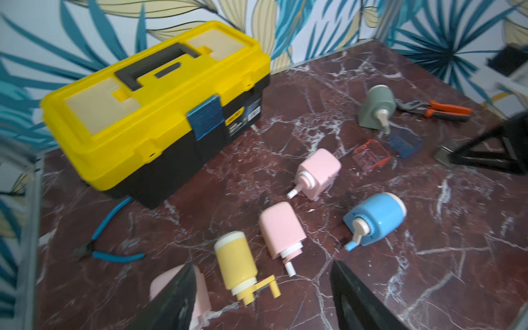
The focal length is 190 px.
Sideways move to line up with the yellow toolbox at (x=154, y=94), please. left 6.4 inches
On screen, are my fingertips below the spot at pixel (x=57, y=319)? no
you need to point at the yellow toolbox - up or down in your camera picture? up
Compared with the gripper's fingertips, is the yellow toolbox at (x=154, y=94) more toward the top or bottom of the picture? top
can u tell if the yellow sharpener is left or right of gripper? left
